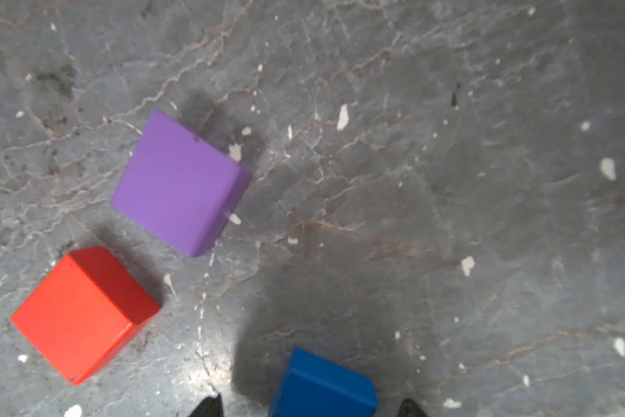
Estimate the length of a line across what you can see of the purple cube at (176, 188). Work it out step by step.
True size: about 3.0 cm
Edge pixels: (148, 232), (206, 142)
Apparent size = sqrt((206 - 148)^2 + (232 - 142)^2) = 107 px
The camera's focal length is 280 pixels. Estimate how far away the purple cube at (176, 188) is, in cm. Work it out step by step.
Distance from the camera = focal length * true size / apparent size = 280 * 3.0 / 107 = 7.9 cm
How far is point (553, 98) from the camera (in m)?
0.09
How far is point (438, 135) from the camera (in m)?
0.09
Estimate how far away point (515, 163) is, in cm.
9.1
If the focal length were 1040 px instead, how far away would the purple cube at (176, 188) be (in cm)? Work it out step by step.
Distance from the camera = focal length * true size / apparent size = 1040 * 3.0 / 107 = 29.2 cm
